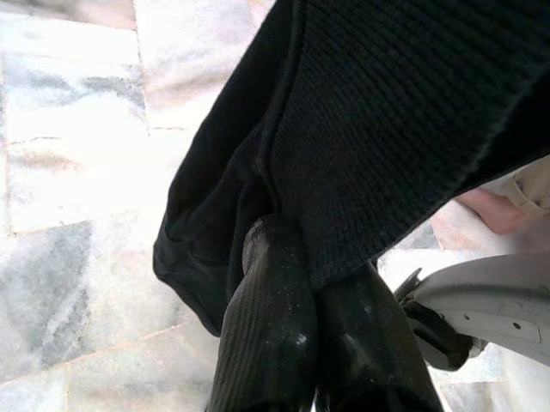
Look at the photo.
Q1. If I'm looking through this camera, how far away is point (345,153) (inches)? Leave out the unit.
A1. 2.5

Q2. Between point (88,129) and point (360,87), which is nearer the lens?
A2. point (360,87)

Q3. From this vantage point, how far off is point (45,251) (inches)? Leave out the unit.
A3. 25.0

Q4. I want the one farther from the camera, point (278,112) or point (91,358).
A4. point (91,358)

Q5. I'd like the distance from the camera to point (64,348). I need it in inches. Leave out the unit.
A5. 23.2

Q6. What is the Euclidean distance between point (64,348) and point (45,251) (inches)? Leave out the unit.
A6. 6.9

